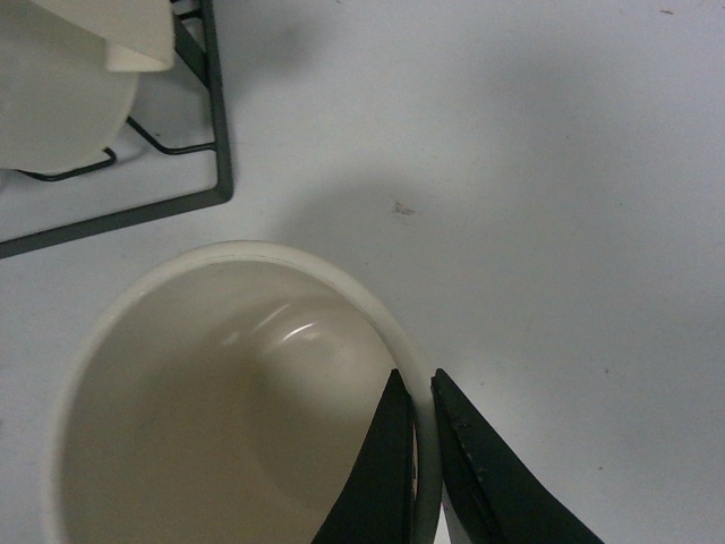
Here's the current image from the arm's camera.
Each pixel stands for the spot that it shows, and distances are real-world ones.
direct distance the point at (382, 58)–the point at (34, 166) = 0.155 m
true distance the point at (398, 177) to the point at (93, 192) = 0.151 m
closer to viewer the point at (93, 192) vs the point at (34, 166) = The point at (34, 166)
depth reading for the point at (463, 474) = 0.075 m
